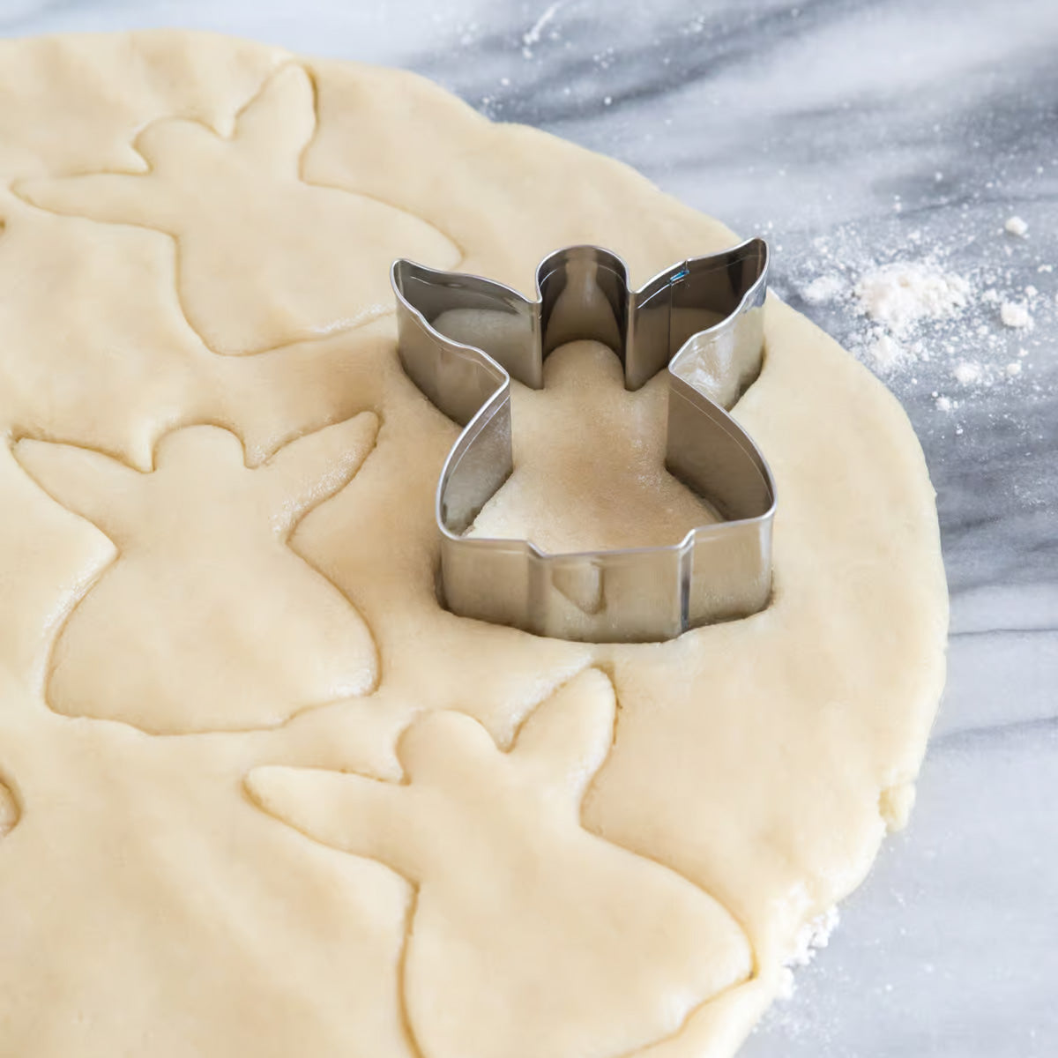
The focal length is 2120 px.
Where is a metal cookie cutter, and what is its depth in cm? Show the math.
Position in the image: (698, 435)
Endpoints: (540, 264), (670, 636)
Apparent size = √((670 − 540)² + (636 − 264)²) = 394 px
Actual size ≈ 6.9 cm
Distance = focal length × actual size / apparent size = 2120 × 6.9 / 394 = 37.1 cm
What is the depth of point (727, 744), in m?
0.342
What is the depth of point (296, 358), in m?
0.391
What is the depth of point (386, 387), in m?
0.386
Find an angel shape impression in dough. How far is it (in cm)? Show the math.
Position in the image: (257, 224)
Endpoints: (26, 183), (450, 265)
Apparent size = √((450 − 26)² + (265 − 183)²) = 432 px
Actual size ≈ 8.5 cm
Distance = focal length × actual size / apparent size = 2120 × 8.5 / 432 = 41.7 cm
